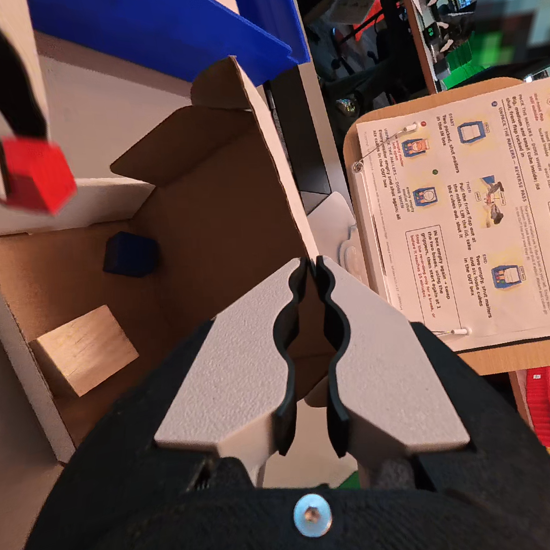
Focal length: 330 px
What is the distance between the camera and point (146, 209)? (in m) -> 0.261m.
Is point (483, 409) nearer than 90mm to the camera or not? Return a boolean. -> True
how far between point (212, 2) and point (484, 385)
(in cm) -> 31.5cm.
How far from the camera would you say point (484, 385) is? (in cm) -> 6.9cm.
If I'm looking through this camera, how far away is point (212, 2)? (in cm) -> 26.3cm.
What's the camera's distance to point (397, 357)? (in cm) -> 7.9cm.
